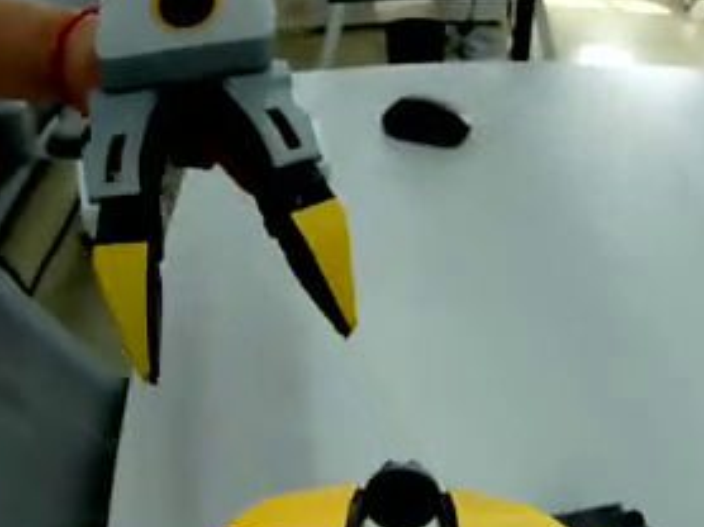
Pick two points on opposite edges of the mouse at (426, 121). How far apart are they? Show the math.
Actual span ≈ 9.7 cm
Edge pixels: (383, 113), (470, 129)
Apparent span = √((470 − 383)² + (129 − 113)²) = 88 px
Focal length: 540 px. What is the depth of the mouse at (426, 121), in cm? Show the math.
Depth = focal length × actual span ÷ apparent span = 540 × 9.7 ÷ 88 = 59.5 cm
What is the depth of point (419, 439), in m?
0.33
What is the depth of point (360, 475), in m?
0.31
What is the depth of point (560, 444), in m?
0.32
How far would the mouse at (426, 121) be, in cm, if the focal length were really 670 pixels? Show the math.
Depth = focal length × actual span ÷ apparent span = 670 × 9.7 ÷ 88 = 73.9 cm
